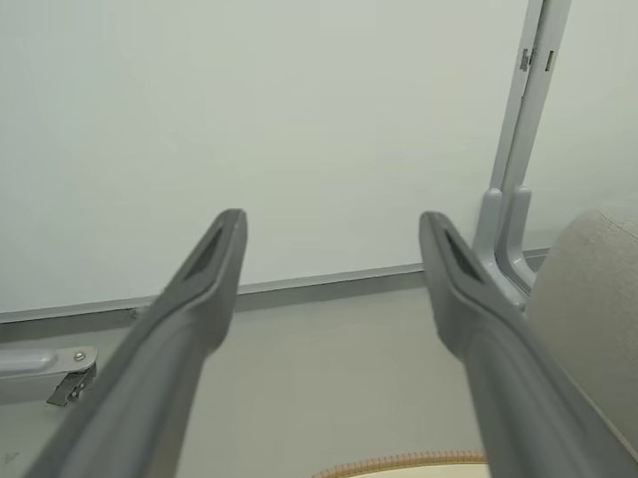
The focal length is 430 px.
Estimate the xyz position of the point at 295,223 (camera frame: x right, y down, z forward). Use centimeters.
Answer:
(-4.0, -2.8, 77.0)

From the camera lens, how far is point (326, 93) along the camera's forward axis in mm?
663

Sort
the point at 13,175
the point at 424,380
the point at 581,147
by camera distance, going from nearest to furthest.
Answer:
the point at 13,175, the point at 424,380, the point at 581,147

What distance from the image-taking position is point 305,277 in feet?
2.749

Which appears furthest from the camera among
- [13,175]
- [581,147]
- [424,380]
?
[581,147]

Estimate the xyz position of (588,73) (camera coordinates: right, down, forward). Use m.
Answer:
(0.487, -0.298, 0.750)

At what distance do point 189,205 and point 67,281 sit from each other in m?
0.242

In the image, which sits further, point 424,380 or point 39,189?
point 424,380

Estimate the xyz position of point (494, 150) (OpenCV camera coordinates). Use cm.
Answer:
(32.6, -16.4, 79.1)

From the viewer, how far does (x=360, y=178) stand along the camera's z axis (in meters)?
0.753

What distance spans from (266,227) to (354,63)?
0.311 meters

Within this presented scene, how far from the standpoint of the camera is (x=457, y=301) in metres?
0.080

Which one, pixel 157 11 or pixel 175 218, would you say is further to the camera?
pixel 175 218

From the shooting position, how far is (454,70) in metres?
0.693

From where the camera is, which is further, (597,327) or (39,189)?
(39,189)

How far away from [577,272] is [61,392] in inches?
29.20

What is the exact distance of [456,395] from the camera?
712 millimetres

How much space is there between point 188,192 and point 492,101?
54.1cm

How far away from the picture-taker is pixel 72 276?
0.720 m

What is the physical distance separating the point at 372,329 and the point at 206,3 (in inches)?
24.27

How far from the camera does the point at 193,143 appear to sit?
2.140ft

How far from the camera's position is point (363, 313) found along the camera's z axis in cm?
87.7

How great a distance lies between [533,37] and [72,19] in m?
0.701
